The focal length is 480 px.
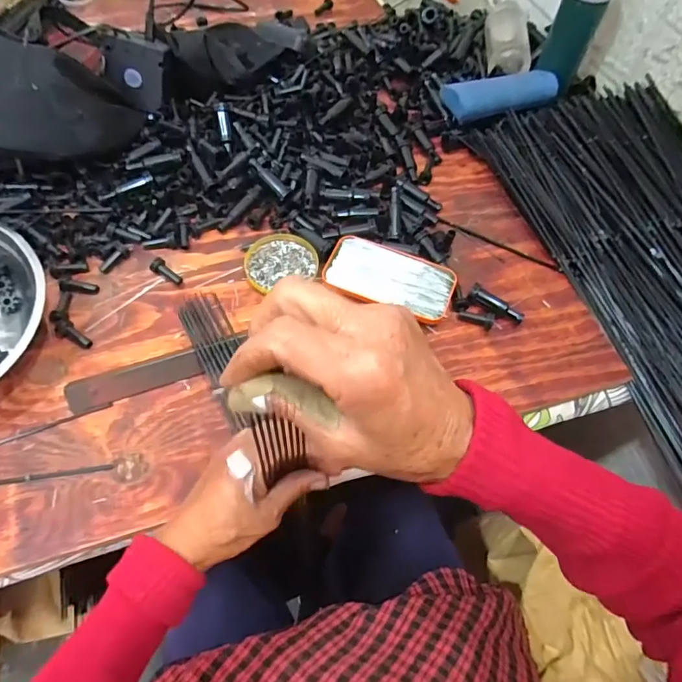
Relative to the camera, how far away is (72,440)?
0.453 metres

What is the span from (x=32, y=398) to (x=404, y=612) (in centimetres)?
44.0

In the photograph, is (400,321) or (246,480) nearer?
(400,321)

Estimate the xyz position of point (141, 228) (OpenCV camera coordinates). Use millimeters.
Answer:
(-239, -134, 574)

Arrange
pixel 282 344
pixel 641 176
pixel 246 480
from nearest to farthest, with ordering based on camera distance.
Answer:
pixel 282 344
pixel 246 480
pixel 641 176

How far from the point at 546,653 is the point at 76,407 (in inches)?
27.89

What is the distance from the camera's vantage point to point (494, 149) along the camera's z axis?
664mm

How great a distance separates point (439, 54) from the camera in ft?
2.502

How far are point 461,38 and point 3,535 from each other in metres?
0.892

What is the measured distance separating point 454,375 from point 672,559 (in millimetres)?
276

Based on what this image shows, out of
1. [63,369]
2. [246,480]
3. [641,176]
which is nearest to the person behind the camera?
[246,480]

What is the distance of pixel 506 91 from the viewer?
0.678 m

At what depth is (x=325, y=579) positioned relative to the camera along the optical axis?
2.660 ft

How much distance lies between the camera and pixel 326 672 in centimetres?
45.8

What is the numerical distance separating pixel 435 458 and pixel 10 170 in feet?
2.055

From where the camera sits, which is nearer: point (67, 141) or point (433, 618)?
point (433, 618)

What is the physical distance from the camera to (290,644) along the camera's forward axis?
0.491m

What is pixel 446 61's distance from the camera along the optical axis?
30.22 inches

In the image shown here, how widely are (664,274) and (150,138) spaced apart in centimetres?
66.1

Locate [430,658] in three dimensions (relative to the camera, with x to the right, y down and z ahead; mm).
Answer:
(86, 308, 465)

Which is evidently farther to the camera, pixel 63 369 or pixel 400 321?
pixel 63 369

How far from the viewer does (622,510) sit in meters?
0.267

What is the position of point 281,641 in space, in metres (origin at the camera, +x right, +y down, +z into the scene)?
(-0.061, 0.309, 0.494)
